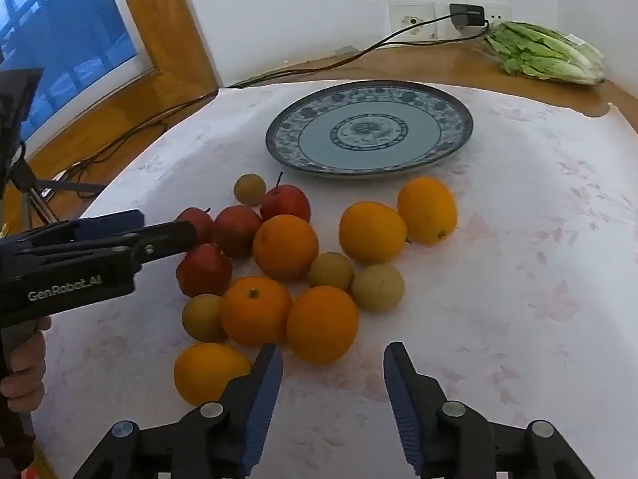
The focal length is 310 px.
Question: For a 1 centimeter opening, is the orange at (324, 318) narrow enough? True or false?
Answer: False

Question: What is the distance between the camera and the orange at (324, 318)? Tell me briefly.
Answer: The scene depth at the orange at (324, 318) is 12.7 centimeters.

Question: Measure how far the blue-patterned plate at (363, 128) and the orange at (324, 318) are from each other. Use a full sentence.
Answer: The 3D distance between the blue-patterned plate at (363, 128) and the orange at (324, 318) comes to 19.4 centimeters.

Question: How far off is the blue-patterned plate from whoever took this picture? Use a full sentence.
Answer: The blue-patterned plate appears at a camera distance of 25.1 centimeters.

